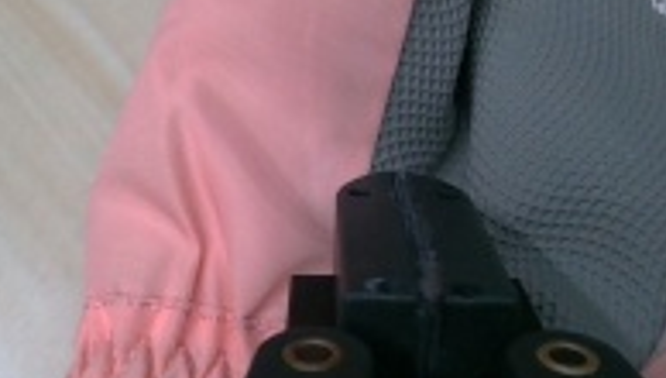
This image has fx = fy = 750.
measured depth of the glove near (626, 25) (centimeters): 12.9
lens-to-spot at (636, 297) distance (centimeters): 9.8
nearer to lens (the spot at (200, 242) / the spot at (365, 280)): spot at (365, 280)
sensor-to-spot at (108, 262) distance (centimeters): 12.0
